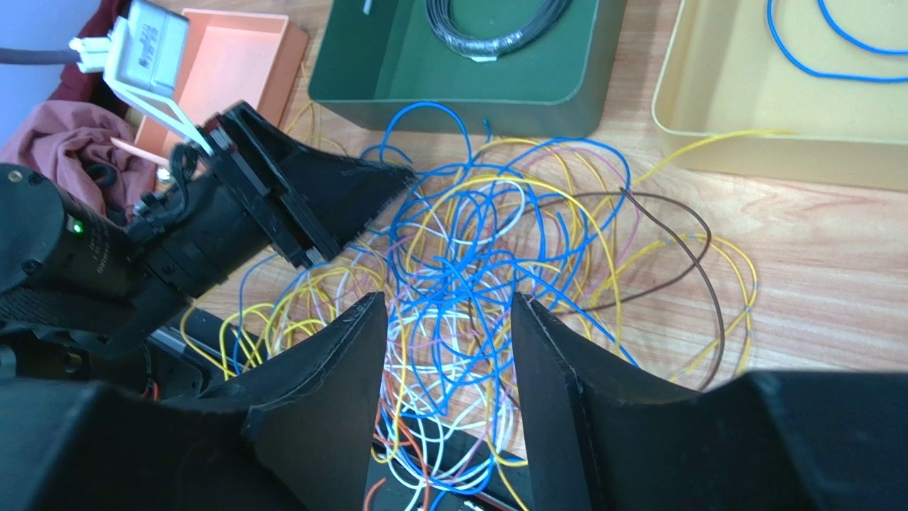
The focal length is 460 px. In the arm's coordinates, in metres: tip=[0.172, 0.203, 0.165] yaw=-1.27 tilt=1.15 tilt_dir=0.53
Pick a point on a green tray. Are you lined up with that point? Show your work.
Green tray: at (386, 68)
Spot straight below the gripper: (565, 327)
Error right in the image ≈ -0.133 m
Error up in the image ≈ 0.216 m
Image right, in the arm's axes = (cos(yaw), sin(yaw)) = (cos(-1.27), sin(-1.27)) = (0.296, -0.955)
Image up, in the arm's axes = (-sin(yaw), cos(yaw)) = (0.955, 0.296)
Move = error right × image right + error up × image up = -0.133 × (0.296, -0.955) + 0.216 × (0.955, 0.296) = (0.167, 0.191) m
Target = tip + move = (0.172, 0.203) + (0.167, 0.191) = (0.339, 0.394) m
Length of the move = √(0.167² + 0.191²) = 0.254 m
Lined up (within 0.02 m)? 0.254 ≥ 0.02, so no
